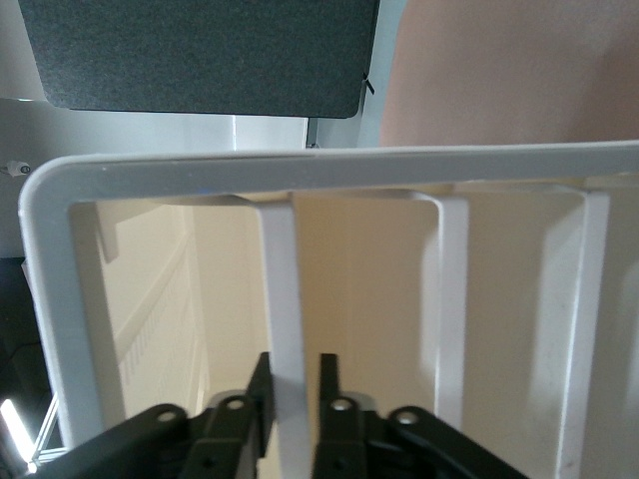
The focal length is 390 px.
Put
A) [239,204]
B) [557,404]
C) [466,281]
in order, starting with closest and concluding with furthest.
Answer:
[239,204] < [466,281] < [557,404]

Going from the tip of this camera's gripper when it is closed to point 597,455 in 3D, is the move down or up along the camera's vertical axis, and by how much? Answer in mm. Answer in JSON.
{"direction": "down", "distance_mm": 48}

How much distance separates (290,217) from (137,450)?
79mm

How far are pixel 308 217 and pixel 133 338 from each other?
92 millimetres

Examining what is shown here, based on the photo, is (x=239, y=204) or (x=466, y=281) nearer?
(x=239, y=204)

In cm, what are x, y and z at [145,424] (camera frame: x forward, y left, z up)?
(10.8, 5.0, -5.1)

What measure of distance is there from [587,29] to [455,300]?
0.241m

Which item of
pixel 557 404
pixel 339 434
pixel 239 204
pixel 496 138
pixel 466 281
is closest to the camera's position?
pixel 339 434

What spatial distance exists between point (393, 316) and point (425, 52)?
41.2 centimetres

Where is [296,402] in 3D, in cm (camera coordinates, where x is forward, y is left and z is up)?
(14.2, 1.0, -5.9)

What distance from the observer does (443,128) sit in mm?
446

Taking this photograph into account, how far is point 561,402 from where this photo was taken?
18.4 cm

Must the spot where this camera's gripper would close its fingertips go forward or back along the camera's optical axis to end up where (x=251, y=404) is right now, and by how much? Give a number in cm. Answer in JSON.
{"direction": "back", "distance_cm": 4.5}

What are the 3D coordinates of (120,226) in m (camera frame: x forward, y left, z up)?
(0.159, 0.084, 0.007)

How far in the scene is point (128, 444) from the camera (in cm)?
9.9

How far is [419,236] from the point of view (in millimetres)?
167

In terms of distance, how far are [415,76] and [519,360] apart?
0.423m

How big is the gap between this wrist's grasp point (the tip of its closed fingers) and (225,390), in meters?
0.268

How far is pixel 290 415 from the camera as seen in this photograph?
0.468 ft

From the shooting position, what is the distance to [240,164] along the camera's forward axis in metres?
0.124

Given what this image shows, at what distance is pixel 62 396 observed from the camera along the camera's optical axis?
12.3 cm

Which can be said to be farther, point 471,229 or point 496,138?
point 496,138

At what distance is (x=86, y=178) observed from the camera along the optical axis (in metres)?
0.114

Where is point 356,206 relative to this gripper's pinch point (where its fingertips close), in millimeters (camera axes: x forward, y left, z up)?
(15, -26, 80)

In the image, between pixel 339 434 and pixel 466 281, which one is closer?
pixel 339 434

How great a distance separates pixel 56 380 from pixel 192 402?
19.4 centimetres

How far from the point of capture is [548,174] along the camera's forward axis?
0.490 ft
